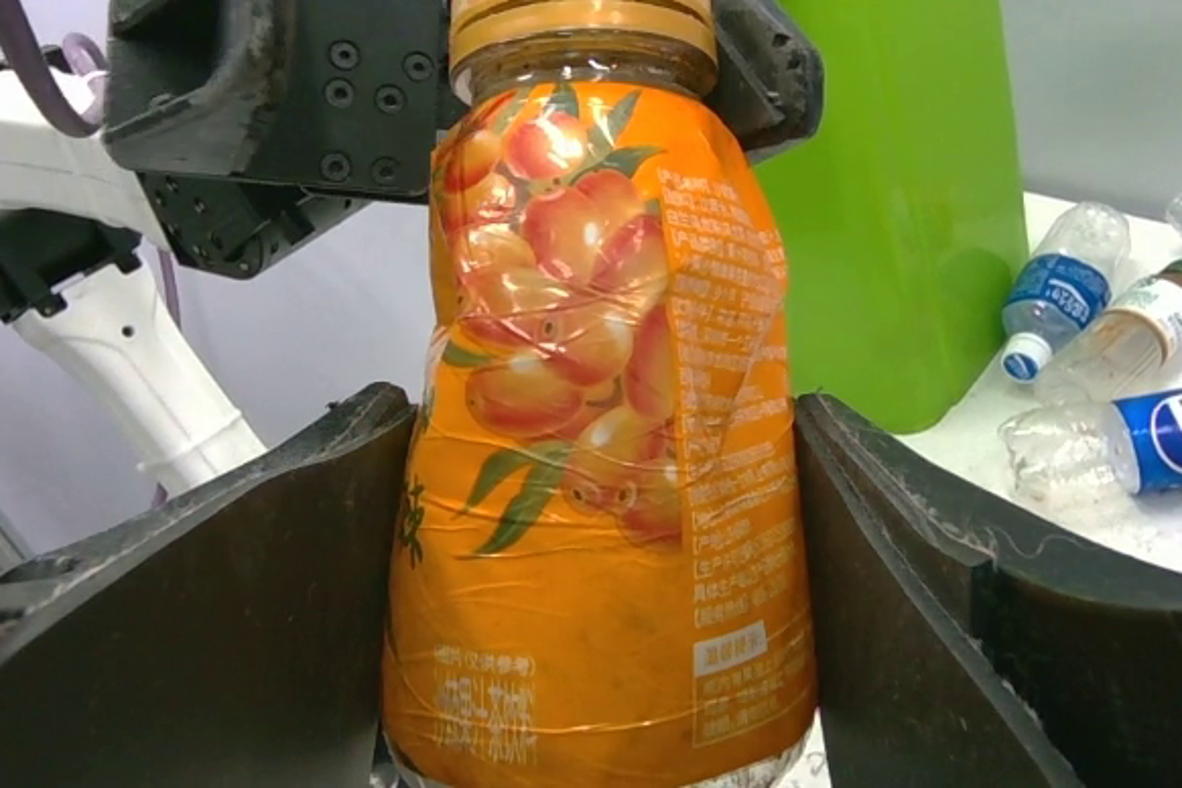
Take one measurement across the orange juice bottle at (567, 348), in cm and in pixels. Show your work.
Physical size ≈ 4.5 cm
Edges: (431, 348), (786, 348)
Size in pixels = 786 − 431 = 355 px
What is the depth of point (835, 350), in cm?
65.9
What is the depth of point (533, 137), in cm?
10.9
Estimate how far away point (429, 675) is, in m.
0.10
